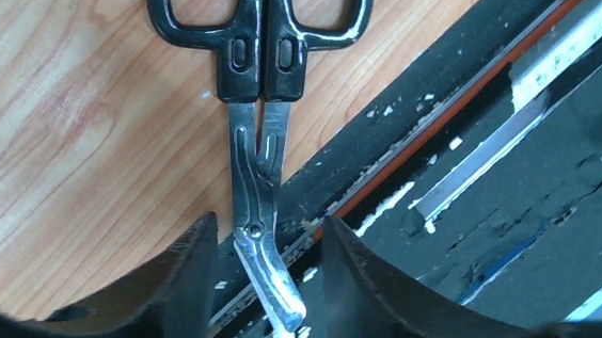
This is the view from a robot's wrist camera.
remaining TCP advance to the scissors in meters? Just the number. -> 0.024
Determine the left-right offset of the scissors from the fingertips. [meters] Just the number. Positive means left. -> +0.003
